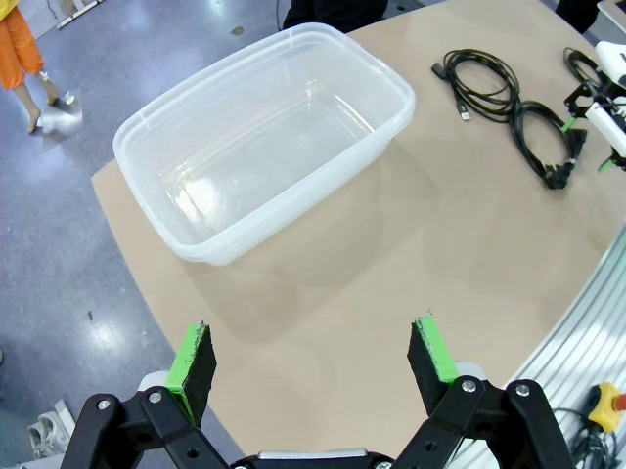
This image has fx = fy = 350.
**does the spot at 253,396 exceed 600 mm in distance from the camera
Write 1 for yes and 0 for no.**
0

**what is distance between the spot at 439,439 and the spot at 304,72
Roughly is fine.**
Approx. 523 mm

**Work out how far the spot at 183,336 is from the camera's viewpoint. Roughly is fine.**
Approx. 404 mm

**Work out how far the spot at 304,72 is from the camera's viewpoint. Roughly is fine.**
Approx. 497 mm

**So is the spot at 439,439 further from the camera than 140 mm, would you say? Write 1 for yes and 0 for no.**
0

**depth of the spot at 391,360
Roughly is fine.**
Approx. 400 mm

